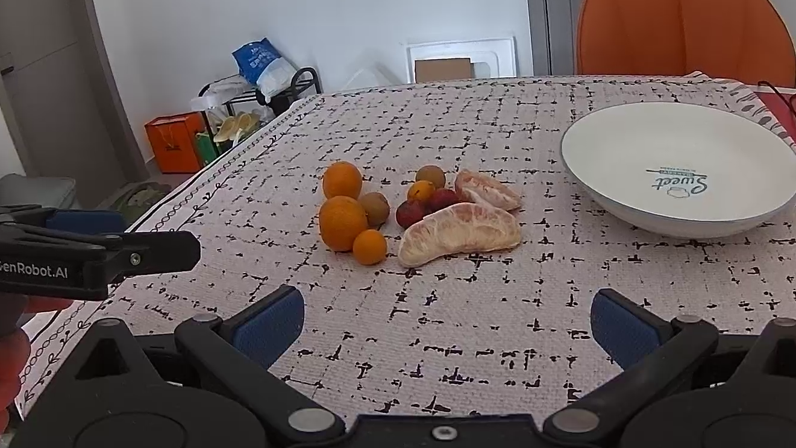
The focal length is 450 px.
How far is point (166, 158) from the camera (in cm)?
235.4
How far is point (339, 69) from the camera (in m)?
2.014
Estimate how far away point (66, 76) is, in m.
1.843
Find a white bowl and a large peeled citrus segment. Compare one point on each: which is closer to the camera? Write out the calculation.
White bowl: at (678, 169), depth ≈ 35.4 cm
Large peeled citrus segment: at (460, 227), depth ≈ 31.5 cm
Compare the depths: 31.5 < 35.4
Closer to the camera: large peeled citrus segment
